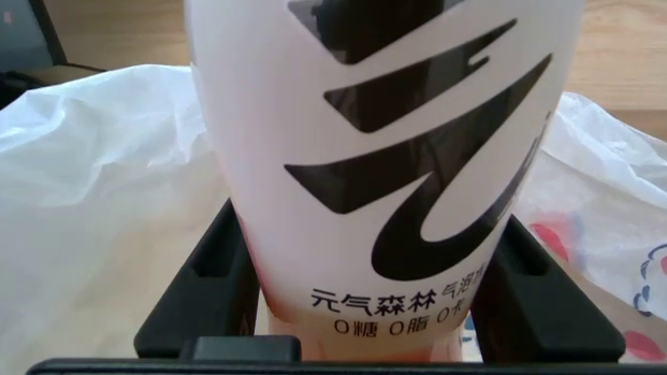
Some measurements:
In this picture, how far from the camera is the bottle seen at column 377, row 131 in cm? Digits only.

5.0

Give me the range from the camera to the spot at pixel column 592, row 256. Answer in cm. Digits only.

16.2

Work out how far the spot at pixel column 483, row 330 is from the bottle seen at column 377, row 131. Answer in cm. Digits only.

6.5

Going by depth from the camera, is the spot at pixel column 70, row 164 the nearer one relative to the spot at pixel column 567, row 299?

no

Is the spot at pixel column 642, row 301 or is the spot at pixel column 179, row 152 the farther one from the camera?

spot at pixel column 642, row 301

How far does the camera sit from the spot at pixel column 41, row 197 in cm? Digits only.

9.2

